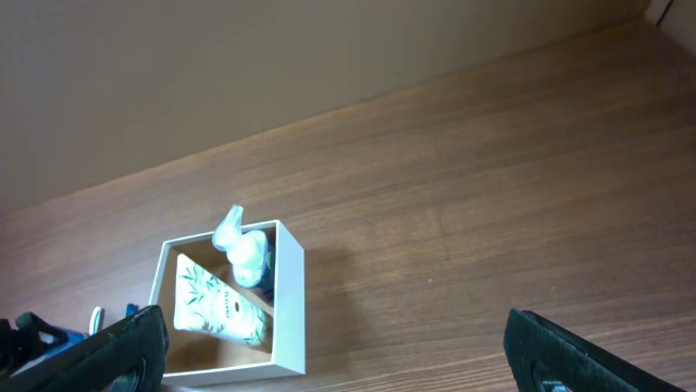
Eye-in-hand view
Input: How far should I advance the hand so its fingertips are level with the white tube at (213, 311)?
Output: 21.5 centimetres
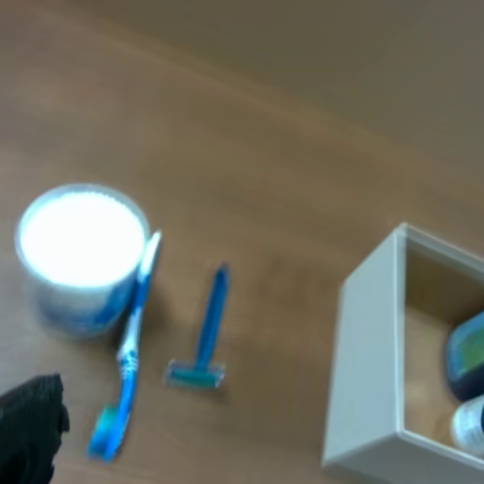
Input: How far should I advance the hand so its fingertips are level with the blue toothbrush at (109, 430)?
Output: 13.8 centimetres
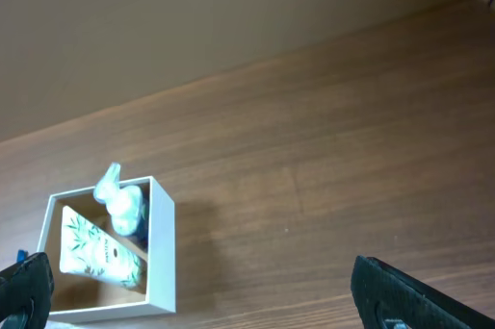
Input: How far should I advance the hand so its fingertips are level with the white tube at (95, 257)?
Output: 21.5 centimetres
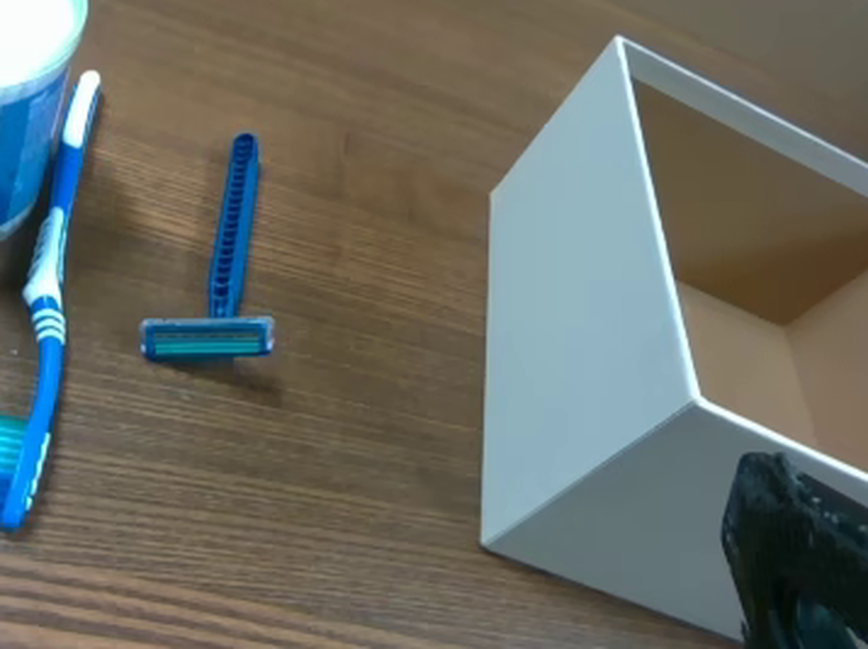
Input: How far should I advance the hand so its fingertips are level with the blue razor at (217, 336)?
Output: 14.3 centimetres
